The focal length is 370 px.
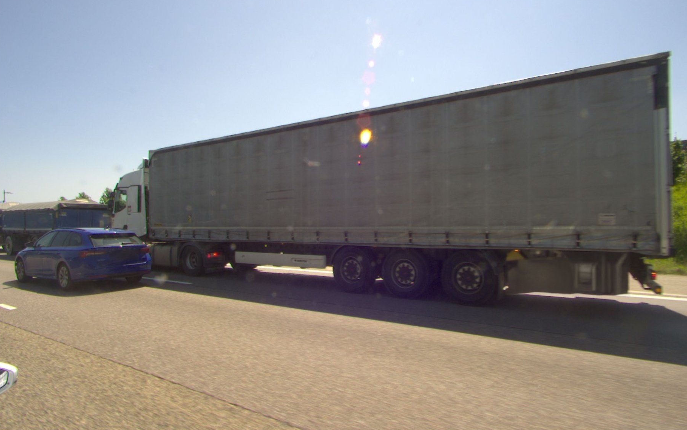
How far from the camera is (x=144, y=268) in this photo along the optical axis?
9.22 meters

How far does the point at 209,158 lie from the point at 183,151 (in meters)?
1.33

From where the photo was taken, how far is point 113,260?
8.72 metres

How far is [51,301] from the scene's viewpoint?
7.49 meters

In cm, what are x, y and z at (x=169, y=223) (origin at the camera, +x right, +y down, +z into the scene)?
(-564, 27, 1211)

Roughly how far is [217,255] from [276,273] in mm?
1897

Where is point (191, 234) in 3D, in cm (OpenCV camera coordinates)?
(-471, 59, 1156)

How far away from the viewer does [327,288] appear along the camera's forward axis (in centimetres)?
914

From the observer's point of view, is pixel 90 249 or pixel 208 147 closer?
pixel 90 249

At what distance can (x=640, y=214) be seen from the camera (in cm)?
561

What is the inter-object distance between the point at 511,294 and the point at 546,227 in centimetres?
250

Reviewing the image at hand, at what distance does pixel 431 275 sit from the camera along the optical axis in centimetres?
742

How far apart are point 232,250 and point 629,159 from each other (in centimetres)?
1004

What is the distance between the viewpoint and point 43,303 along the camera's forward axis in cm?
734

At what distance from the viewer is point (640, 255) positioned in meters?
5.95

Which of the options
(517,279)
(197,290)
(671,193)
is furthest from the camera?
(197,290)

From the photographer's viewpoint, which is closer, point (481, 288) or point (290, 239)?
point (481, 288)

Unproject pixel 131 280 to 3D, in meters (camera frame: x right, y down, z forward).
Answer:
(-5.95, 1.76, 10.45)

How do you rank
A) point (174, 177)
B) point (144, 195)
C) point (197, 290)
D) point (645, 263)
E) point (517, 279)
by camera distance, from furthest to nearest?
1. point (144, 195)
2. point (174, 177)
3. point (197, 290)
4. point (517, 279)
5. point (645, 263)

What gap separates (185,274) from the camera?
11671 millimetres

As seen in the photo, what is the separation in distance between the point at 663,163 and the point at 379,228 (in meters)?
4.79

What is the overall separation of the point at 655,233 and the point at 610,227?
552 millimetres
